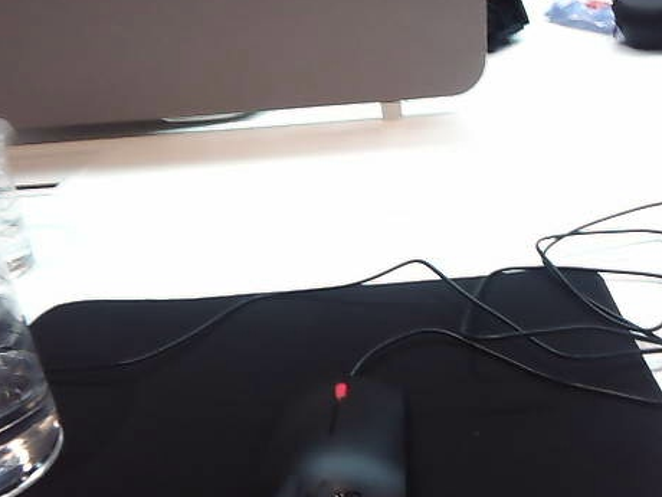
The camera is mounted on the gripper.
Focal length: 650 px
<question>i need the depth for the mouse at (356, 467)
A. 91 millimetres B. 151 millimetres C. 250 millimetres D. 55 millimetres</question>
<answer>C</answer>
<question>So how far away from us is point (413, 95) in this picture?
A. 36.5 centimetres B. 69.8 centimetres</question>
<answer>B</answer>
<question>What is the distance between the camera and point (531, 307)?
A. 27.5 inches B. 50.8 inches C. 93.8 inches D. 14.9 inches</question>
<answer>D</answer>
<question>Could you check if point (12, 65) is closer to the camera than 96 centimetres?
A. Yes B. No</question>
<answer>A</answer>
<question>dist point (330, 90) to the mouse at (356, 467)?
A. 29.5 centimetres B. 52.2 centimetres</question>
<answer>B</answer>
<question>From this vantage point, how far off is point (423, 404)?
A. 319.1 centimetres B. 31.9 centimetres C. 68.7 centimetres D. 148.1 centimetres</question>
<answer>B</answer>
